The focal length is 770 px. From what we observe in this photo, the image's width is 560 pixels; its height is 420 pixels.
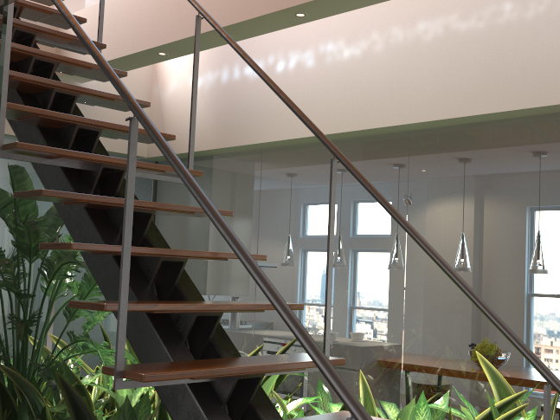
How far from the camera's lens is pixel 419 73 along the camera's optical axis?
4.00 m

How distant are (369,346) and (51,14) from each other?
7.82 ft

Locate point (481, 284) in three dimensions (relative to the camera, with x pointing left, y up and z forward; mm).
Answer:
(-1008, -372, 3780)

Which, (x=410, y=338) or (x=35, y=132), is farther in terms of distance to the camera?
(x=410, y=338)

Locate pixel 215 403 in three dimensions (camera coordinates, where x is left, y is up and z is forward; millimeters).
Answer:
(185, -554, 2217)

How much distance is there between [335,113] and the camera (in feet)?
14.5

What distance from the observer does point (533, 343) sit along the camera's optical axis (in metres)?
3.55

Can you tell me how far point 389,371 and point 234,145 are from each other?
1.81 meters

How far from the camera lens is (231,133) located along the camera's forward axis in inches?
200

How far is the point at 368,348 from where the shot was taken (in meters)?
4.27

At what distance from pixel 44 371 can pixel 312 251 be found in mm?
1731

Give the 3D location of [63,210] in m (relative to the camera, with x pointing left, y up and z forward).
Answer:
(0.78, 0.00, 2.83)

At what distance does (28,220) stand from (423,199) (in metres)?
1.98

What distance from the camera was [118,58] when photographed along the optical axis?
4.71 metres

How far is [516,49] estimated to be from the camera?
3592mm

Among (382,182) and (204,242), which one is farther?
(204,242)

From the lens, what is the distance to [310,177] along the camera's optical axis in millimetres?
4715

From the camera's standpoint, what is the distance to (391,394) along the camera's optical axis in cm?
412

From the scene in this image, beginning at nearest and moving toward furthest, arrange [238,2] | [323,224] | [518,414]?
[518,414]
[238,2]
[323,224]

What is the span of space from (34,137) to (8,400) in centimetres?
125

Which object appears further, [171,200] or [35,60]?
[171,200]

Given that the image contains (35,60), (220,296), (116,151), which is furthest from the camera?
(116,151)

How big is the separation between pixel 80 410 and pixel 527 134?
2.39 metres
